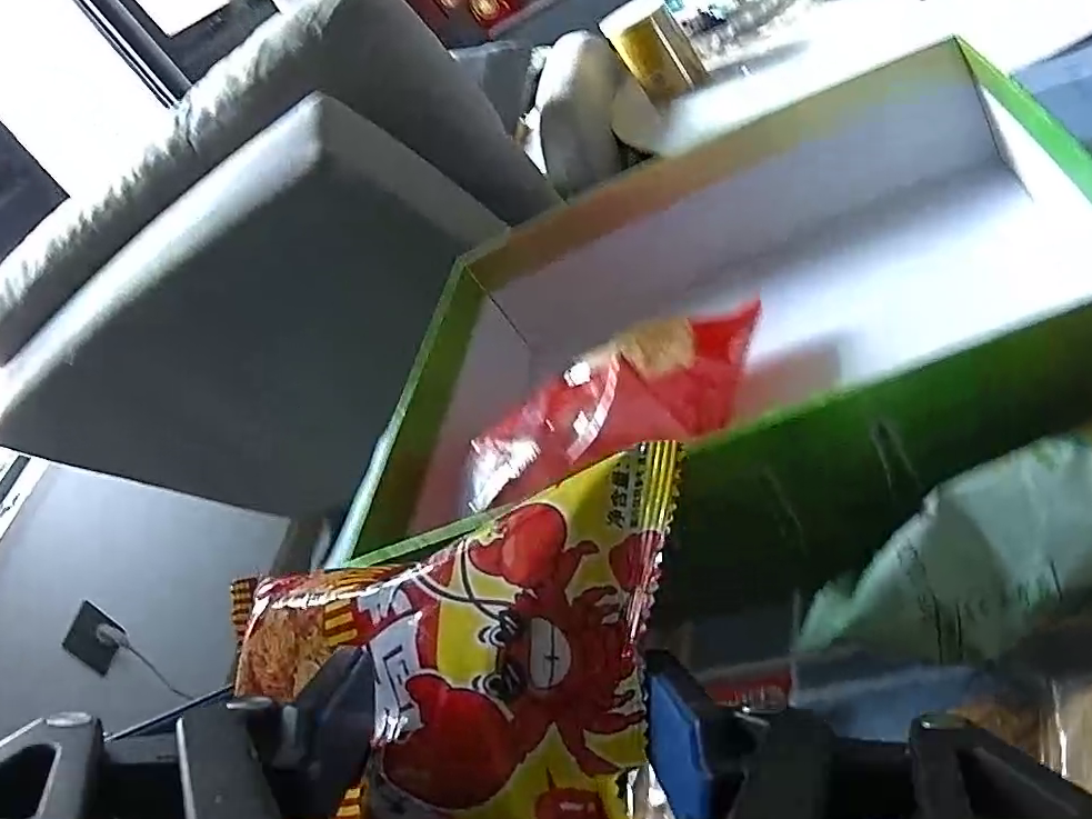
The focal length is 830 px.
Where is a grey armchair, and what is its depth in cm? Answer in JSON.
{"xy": [218, 325], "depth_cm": 65.6}
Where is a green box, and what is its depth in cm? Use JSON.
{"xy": [965, 295], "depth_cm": 27.7}
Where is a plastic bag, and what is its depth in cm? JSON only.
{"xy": [662, 380], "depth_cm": 28.0}
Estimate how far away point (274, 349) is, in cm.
70.2
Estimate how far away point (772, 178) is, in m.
0.349
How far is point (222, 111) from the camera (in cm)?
59.4
